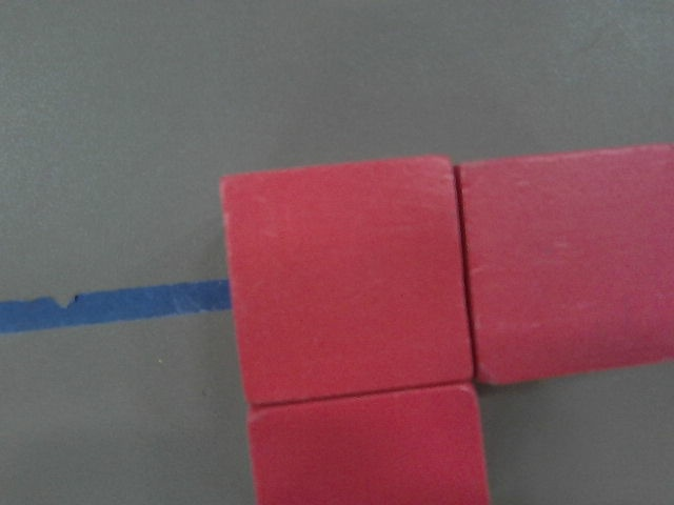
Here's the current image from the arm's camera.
**Question:** From this vantage point, how far off is the surface at (541, 344)?
**Answer:** 110 mm

**Question:** From the camera, how far is the surface at (511, 277)?
**Answer:** 110 mm

**Question:** Pick the farther one: the surface at (425, 227) or the surface at (578, 466).
**Answer:** The surface at (578, 466)

